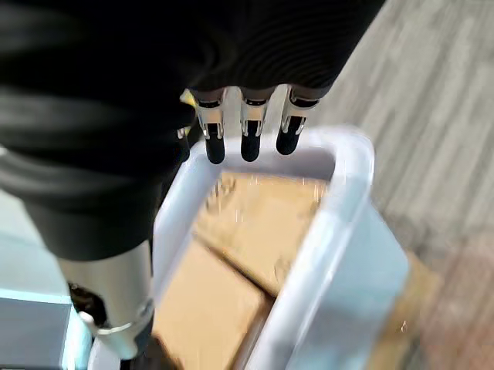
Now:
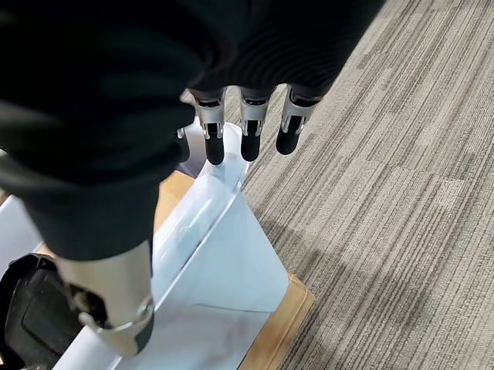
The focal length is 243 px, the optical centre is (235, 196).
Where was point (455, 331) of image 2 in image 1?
out of view
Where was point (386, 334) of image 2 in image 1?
out of view
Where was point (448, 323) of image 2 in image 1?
out of view
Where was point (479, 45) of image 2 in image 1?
out of view
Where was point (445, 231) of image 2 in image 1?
out of view
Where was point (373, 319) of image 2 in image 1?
out of view
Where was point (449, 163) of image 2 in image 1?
out of view
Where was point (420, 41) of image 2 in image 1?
out of view
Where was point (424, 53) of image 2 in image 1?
out of view
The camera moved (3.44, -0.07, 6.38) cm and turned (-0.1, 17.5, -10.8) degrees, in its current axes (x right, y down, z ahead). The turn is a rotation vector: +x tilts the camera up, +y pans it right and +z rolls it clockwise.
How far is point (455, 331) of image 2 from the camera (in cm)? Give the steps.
Match in image 1: out of view, so can't triangulate
Depth by eye ≈ 39.2 cm
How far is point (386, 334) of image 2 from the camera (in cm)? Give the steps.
Match in image 1: out of view, so can't triangulate
Depth by eye ≈ 42.5 cm
